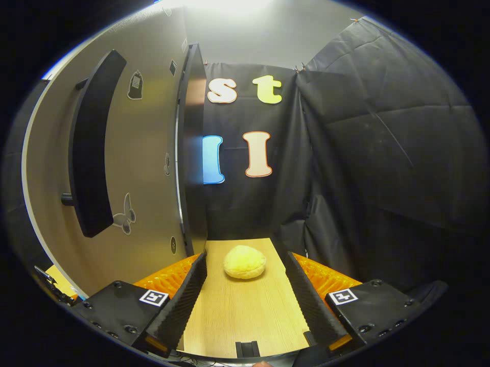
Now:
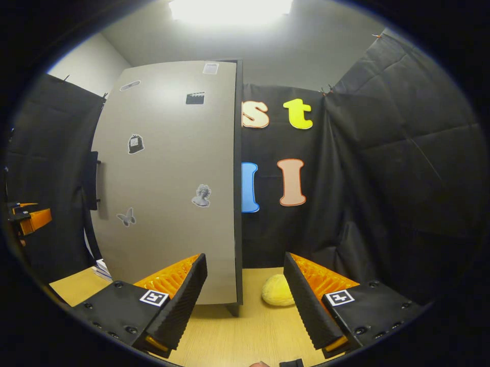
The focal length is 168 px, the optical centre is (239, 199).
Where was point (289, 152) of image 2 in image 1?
[255, 125]
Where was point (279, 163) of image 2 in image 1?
[245, 136]
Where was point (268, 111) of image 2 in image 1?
[236, 87]
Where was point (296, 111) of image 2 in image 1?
[265, 87]
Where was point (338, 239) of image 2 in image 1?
[306, 212]
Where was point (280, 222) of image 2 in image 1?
[245, 193]
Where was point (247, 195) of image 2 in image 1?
[210, 166]
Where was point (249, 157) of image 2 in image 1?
[214, 130]
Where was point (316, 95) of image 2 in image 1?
[289, 72]
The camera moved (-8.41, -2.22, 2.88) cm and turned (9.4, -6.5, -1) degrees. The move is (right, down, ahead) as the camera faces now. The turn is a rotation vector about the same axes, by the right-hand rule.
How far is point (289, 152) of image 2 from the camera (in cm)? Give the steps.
Match in image 1: (255, 125)
Lens distortion: too large to triangulate
Estimated depth ≈ 90.8 cm
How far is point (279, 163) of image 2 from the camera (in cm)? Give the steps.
Match in image 1: (245, 136)
Lens distortion: too large to triangulate
Estimated depth ≈ 90.7 cm
